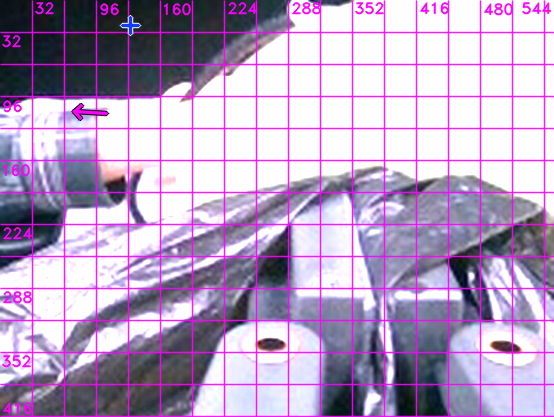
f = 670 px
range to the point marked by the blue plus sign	131.9 cm
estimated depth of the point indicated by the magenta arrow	45.7 cm
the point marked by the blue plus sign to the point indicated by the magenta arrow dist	92.5 cm
